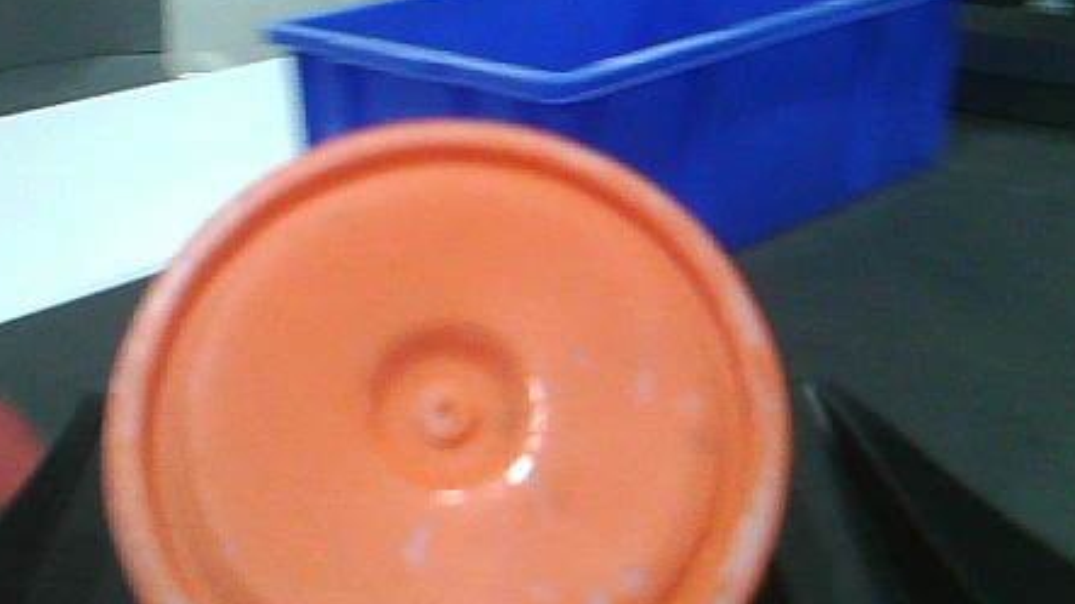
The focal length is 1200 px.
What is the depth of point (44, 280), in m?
1.026
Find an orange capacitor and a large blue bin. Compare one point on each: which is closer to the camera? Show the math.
Orange capacitor: at (447, 428), depth ≈ 10.0 cm
Large blue bin: at (775, 83), depth ≈ 84.7 cm
Comparison: 10.0 < 84.7
Closer to the camera: orange capacitor
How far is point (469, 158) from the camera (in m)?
0.110
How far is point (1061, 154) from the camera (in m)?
1.045
